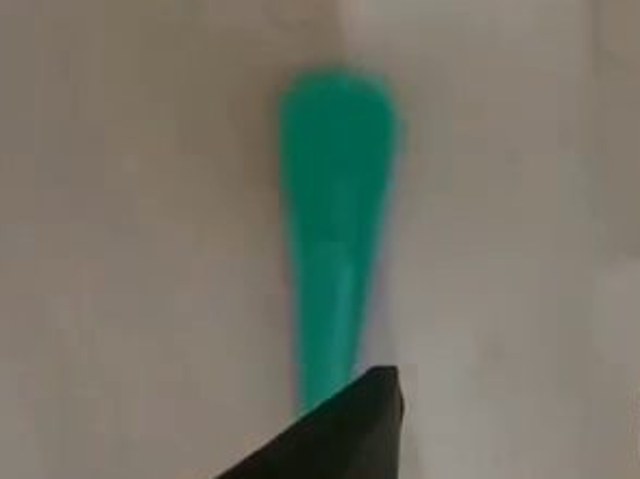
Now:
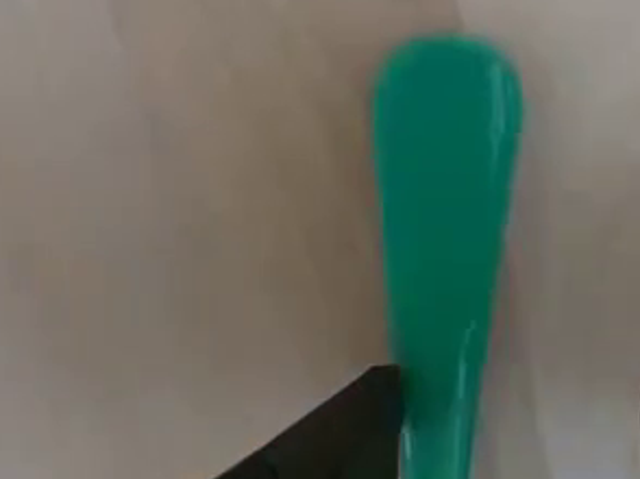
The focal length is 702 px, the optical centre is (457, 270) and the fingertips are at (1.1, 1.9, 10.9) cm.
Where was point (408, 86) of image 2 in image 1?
[309, 111]
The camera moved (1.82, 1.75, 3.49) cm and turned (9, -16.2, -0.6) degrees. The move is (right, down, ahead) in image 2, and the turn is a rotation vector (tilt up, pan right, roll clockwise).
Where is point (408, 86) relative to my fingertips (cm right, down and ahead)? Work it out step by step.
In image 1: (309, 111)
Lens distortion: small
Corrected for the turn = (309, 111) rotated by (-9, 16.2, 0.6) degrees = (512, 226)
Parallax in y = 226 − 86 = 140 px
Pixels from centre = 226 − 270 = -44 px
Depth = (focal length × move down − pixels from centre × move ahead) / parallax = (702 × 1.75 − (-44) × 3.49) / 140 = (1228.5 − (-153.56)) / 140 = 1382.06 / 140 = 9.9 cm
Right of the camera = (x − centre x) × depth / focal length = (408 − 457) × 9.9 / 702 = -0.7 cm
Down from the camera = (y − centre y) × depth / focal length = (86 − 270) × 9.9 / 702 = -2.6 cm
From the fingertips = (right, down, depth) − fingertips = (-0.7, -2.6, 9.9) − (1.1, 1.9, 10.9) = (-1.8, -4.5, -1.0) cm
Is that point where the fingertips would close? no
